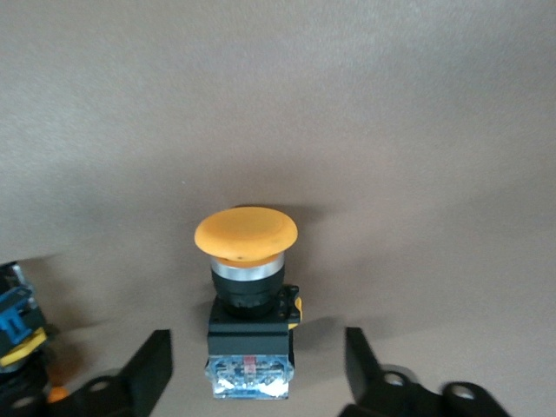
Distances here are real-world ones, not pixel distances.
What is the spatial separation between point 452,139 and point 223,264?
0.337 feet

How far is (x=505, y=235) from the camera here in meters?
0.15

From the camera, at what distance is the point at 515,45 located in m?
0.12

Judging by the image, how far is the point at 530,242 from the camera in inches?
5.84

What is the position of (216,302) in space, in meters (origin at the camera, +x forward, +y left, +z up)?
(0.138, 0.026, -0.037)

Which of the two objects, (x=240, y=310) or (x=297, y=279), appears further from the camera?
(x=297, y=279)

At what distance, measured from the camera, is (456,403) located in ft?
0.31

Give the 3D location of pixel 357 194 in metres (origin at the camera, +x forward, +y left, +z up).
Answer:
(0.142, -0.032, 0.008)

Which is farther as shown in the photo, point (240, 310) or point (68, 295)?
point (68, 295)

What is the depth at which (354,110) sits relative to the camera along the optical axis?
132 mm

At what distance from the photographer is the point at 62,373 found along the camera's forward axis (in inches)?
6.71

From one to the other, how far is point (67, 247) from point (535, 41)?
0.21 metres

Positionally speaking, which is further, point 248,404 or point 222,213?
point 248,404

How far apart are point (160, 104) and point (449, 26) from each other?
0.11 m

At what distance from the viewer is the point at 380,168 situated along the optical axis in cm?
13.9

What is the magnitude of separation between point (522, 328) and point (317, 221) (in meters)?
0.12

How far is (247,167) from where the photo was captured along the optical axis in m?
0.14
